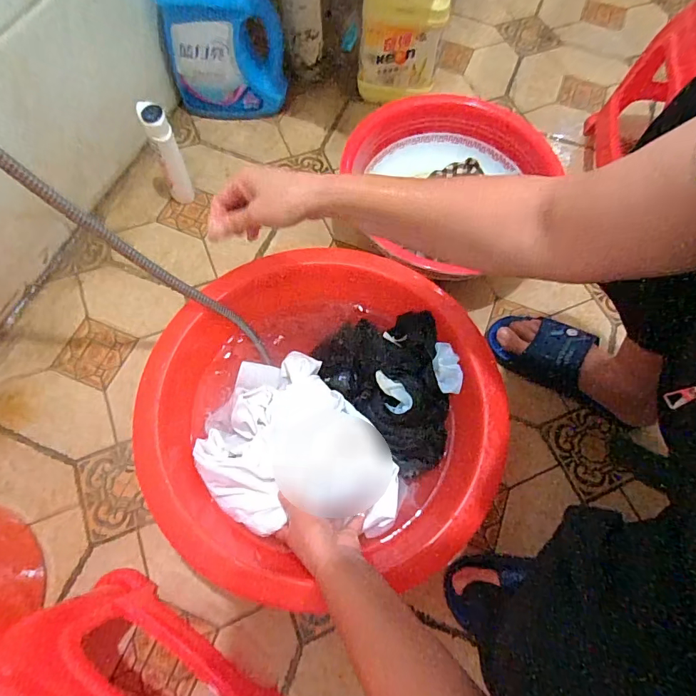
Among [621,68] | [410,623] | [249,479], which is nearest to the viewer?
[410,623]

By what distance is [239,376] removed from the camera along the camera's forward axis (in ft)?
2.014

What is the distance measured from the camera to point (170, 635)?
0.479m

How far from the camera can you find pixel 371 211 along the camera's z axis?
0.430 meters

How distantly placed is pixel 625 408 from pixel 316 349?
0.458 metres

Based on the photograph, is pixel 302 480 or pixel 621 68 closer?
pixel 302 480

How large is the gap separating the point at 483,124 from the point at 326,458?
62.5 cm

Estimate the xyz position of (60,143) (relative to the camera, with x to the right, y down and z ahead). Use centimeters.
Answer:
(-43.8, -31.2, 67.9)

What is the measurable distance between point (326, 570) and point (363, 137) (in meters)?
0.689

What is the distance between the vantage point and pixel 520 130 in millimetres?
774

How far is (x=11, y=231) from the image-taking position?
0.628 metres

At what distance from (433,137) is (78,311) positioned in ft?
2.187

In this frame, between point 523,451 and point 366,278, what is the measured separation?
13.49 inches

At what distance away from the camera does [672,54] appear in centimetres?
72.4

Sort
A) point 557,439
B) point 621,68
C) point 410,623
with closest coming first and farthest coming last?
point 410,623
point 557,439
point 621,68

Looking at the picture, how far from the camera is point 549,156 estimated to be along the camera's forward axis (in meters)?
0.788

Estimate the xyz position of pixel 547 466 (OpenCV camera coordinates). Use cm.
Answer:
(28.8, 17.2, 64.4)

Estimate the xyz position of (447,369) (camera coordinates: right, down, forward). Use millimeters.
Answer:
(126, 28, 565)

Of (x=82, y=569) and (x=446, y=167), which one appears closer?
(x=82, y=569)

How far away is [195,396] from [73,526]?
23.4cm

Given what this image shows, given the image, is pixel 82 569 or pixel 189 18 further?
pixel 189 18

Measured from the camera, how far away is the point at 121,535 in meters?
0.588

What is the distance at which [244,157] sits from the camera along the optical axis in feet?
2.764
